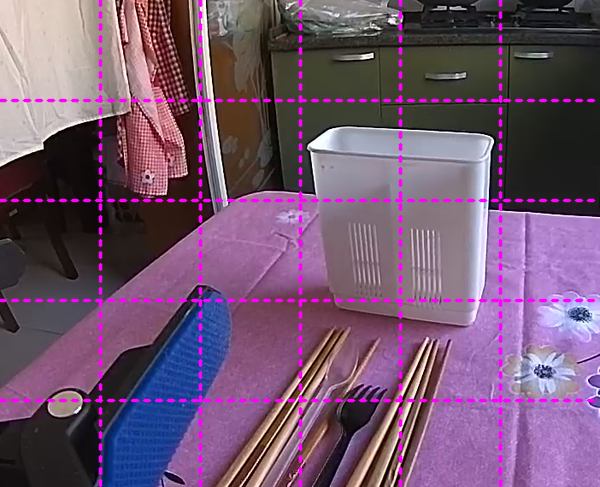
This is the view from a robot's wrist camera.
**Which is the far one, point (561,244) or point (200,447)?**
Point (561,244) sits farther back.

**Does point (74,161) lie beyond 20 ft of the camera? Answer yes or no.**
No.

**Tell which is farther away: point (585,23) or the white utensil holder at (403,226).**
The farther one is point (585,23).

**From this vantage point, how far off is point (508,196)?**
6.3 ft or so.

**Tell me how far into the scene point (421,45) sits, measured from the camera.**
Point (421,45) sits about 5.6 ft away.

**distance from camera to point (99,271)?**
Approximately 6.7 ft.

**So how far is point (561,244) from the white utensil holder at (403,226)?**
~0.8 ft

